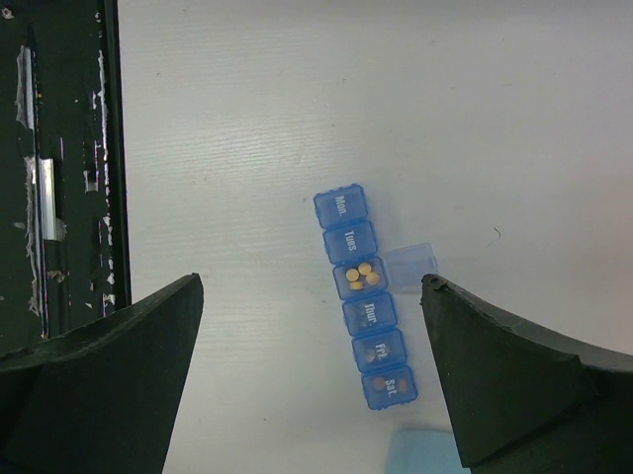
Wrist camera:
- Which way to the teal cloth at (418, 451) from the tool tip, left or right? Tell me briefly.
- Right, as far as I can tell.
